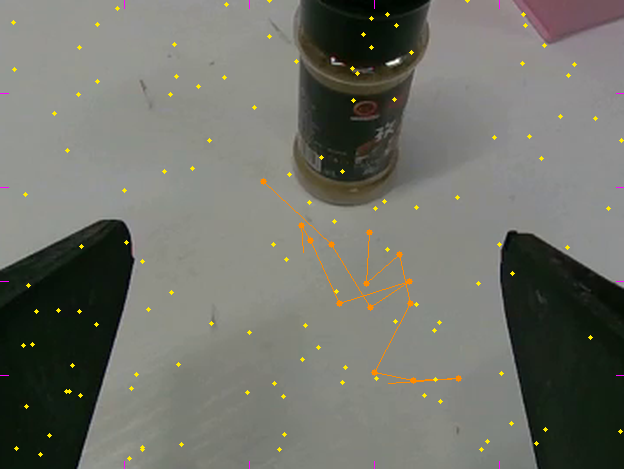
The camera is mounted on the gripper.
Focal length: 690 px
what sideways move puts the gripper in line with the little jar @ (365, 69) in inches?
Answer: Right: 0.5 inches
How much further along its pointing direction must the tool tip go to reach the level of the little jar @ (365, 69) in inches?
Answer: 2.5 inches
